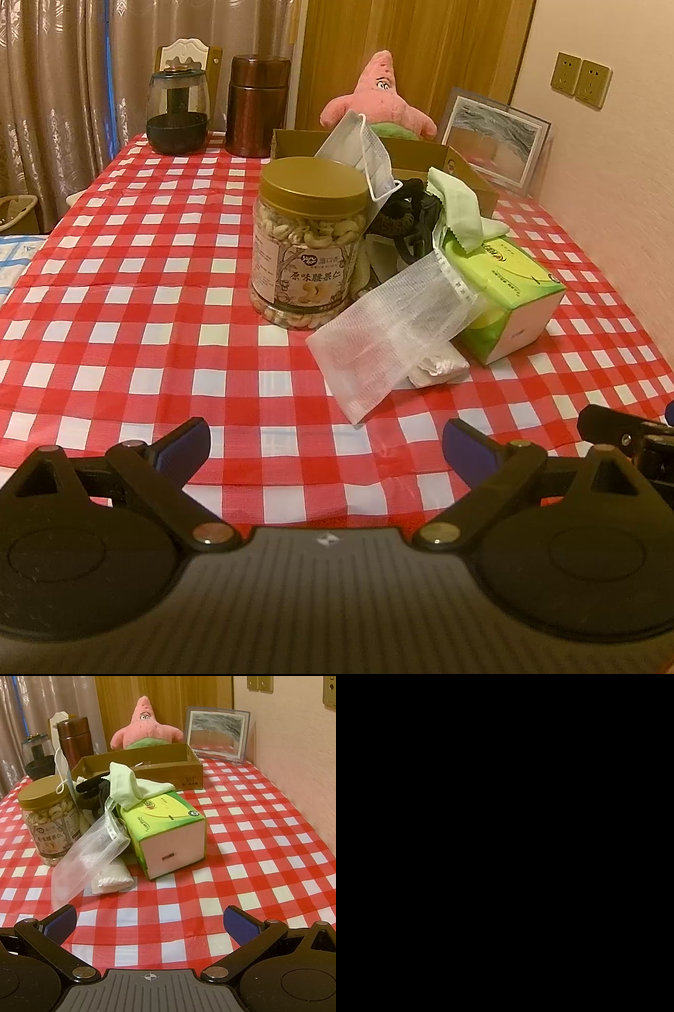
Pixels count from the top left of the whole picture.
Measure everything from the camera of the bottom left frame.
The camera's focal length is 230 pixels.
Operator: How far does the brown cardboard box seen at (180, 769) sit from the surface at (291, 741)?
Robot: 28 cm.
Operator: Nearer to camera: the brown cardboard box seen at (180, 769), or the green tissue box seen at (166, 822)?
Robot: The green tissue box.
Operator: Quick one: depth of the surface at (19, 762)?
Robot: 152 cm.
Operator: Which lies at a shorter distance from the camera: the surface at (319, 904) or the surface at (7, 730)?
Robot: The surface at (319, 904).
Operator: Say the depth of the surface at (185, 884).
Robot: 32 cm.
